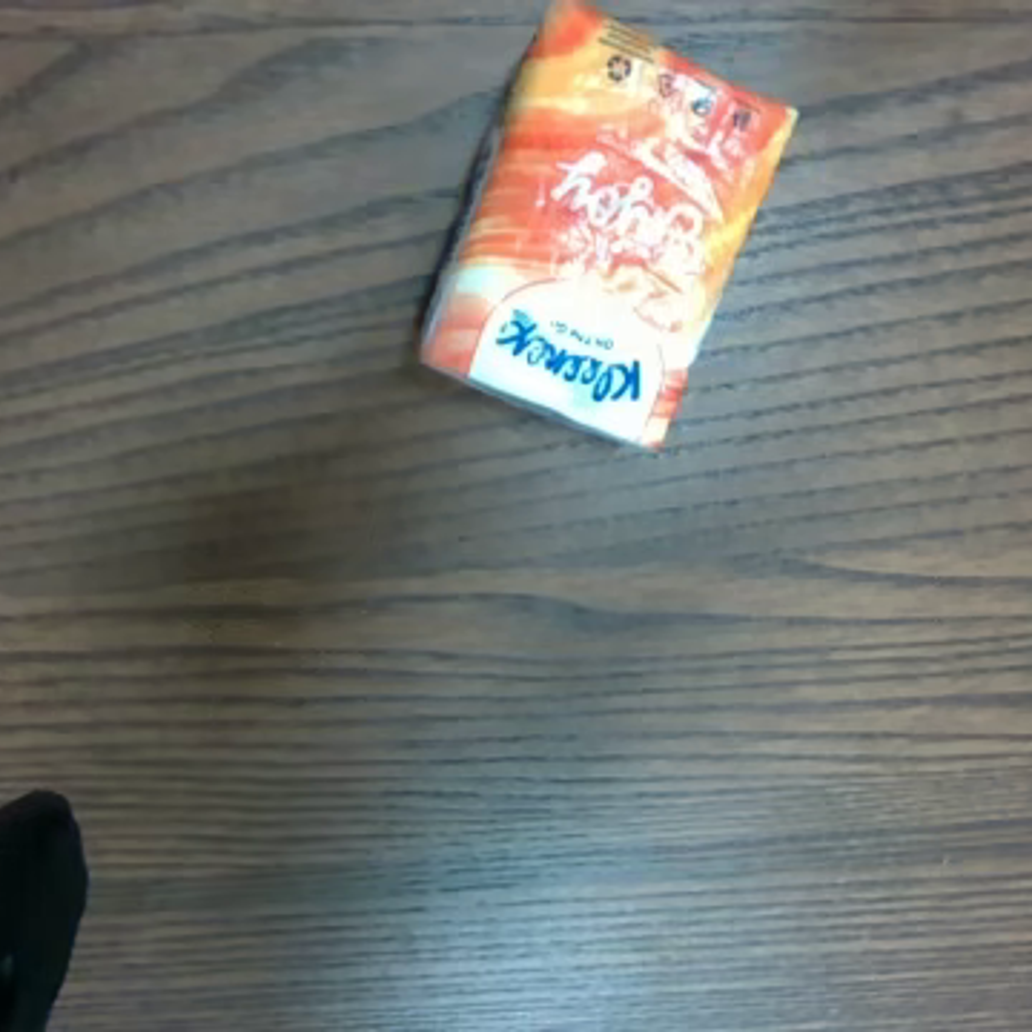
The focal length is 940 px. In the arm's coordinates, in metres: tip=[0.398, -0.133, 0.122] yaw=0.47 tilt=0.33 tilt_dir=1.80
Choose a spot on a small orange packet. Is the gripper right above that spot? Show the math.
Small orange packet: pixel (623, 173)
Going straight down, the gripper lands at: (505, 587)
Error right in the image ~ 0.022 m
Error up in the image ~ 0.089 m
Image right, in the arm's axes = (cos(yaw), sin(yaw)) = (cos(0.47), sin(0.47)) = (0.892, 0.453)
Image up, in the arm's axes = (-sin(yaw), cos(yaw)) = (-0.453, 0.892)
Move = error right * image right + error up * image up = 0.022 * (0.892, 0.453) + 0.089 * (-0.453, 0.892) = (-0.021, 0.089) m
Goal = tip + move = (0.398, -0.133) + (-0.021, 0.089) = (0.377, -0.044) m
Length of the move = sqrt((-0.021)**2 + 0.089**2) = 0.091 m
Lined up (within 0.02 m)? 0.091 >= 0.02, so no
